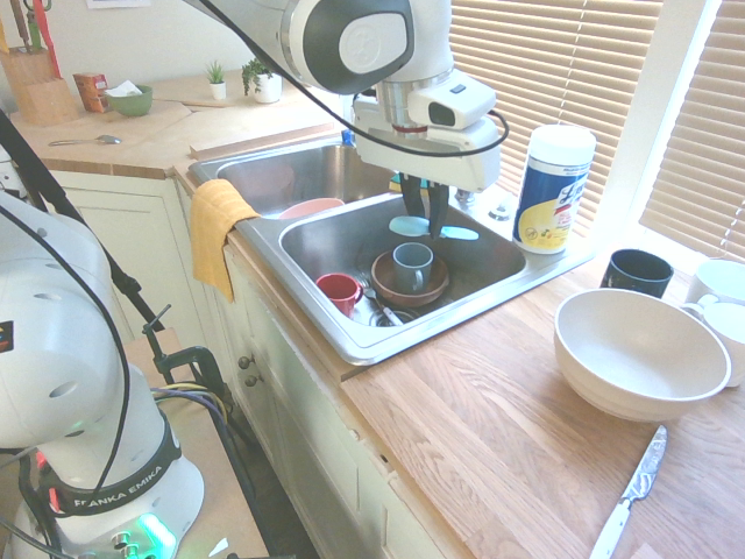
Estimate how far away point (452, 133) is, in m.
0.481
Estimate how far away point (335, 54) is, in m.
0.391
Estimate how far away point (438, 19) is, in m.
0.438
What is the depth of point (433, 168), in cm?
54.0
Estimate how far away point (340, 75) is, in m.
0.404
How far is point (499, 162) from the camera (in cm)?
50.9
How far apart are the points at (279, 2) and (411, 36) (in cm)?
12.9
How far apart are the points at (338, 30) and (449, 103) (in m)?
0.137
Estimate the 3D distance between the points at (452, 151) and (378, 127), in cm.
11.1
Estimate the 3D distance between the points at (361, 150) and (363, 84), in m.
0.196
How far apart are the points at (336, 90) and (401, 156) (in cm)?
16.3
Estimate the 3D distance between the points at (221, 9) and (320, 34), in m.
0.120
